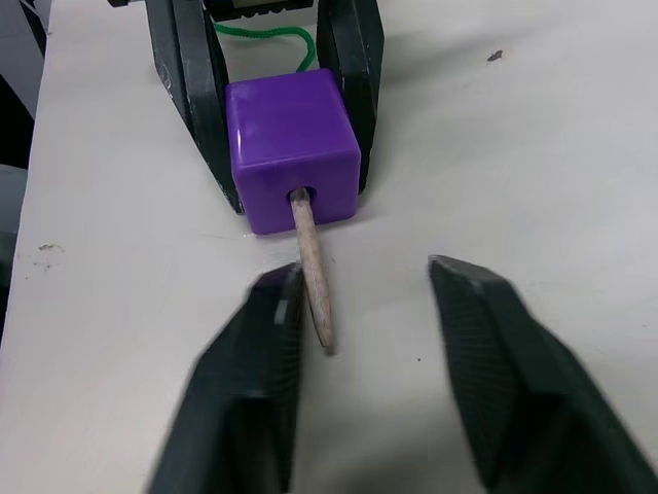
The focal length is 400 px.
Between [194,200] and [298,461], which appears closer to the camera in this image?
[298,461]

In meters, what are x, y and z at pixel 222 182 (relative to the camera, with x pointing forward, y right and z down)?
(0.106, -0.028, -0.016)

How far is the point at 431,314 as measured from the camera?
98mm

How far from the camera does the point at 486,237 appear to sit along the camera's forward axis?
10.9 centimetres

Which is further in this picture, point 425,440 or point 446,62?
point 446,62

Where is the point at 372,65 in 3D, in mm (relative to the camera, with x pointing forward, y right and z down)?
(109, 12, -48)

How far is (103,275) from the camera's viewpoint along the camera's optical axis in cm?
10.8

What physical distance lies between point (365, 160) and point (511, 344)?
66 millimetres

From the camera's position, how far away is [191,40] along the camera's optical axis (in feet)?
0.339

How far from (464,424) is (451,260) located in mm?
38

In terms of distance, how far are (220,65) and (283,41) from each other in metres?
0.057

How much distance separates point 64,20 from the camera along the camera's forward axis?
0.558 ft

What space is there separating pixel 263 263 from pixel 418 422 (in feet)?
0.178

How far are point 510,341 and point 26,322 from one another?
0.114 metres

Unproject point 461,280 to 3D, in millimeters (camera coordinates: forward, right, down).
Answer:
(86, 28, 8)

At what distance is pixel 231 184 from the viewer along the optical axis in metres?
0.106

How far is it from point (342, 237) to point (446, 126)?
2.11 inches

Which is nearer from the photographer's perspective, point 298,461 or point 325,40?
point 298,461

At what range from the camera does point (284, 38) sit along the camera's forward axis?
158mm

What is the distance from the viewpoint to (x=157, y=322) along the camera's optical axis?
101 millimetres

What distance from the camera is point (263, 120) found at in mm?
98
